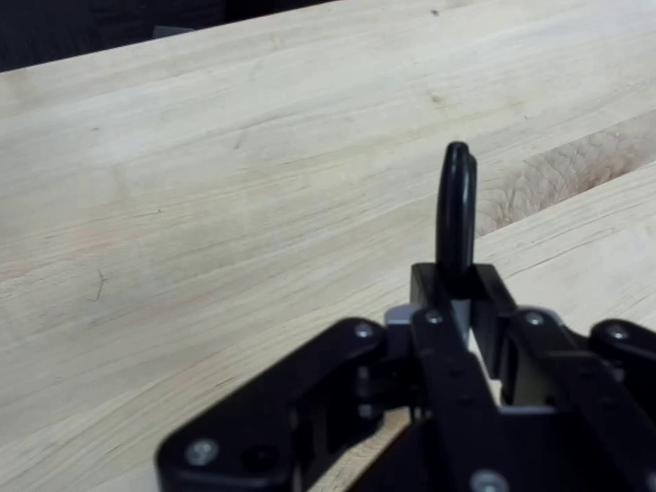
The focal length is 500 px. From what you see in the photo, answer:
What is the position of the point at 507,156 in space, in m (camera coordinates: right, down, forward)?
(0.139, -0.069, 0.379)

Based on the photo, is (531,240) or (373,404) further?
(531,240)

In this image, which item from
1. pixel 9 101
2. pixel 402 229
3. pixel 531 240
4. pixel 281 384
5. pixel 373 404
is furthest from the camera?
pixel 531 240

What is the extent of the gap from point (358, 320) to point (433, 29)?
0.315 metres

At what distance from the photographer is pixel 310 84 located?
342 mm

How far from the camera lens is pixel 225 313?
12.49 inches

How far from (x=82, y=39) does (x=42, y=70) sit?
955mm

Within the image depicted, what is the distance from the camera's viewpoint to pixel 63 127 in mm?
302

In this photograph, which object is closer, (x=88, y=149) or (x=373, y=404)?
(x=373, y=404)

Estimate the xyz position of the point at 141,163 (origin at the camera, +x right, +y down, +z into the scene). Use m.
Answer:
(-0.112, -0.050, 0.311)

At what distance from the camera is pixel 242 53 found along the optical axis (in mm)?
332

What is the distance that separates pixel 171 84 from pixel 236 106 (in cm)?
4.0

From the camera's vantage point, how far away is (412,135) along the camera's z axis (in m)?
0.359

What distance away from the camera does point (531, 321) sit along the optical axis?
0.124 m

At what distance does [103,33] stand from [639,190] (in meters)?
1.116

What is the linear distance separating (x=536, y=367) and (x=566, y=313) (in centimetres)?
31.3

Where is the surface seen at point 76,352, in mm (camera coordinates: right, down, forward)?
(-141, 60, 295)

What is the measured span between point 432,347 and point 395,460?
3.1 centimetres

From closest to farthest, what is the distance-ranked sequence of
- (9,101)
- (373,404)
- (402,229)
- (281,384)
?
(281,384) < (373,404) < (9,101) < (402,229)

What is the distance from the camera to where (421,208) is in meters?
0.357

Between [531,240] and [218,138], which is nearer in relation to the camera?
[218,138]

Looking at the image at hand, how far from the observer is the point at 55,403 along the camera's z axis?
0.954ft

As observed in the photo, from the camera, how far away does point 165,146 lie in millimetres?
315
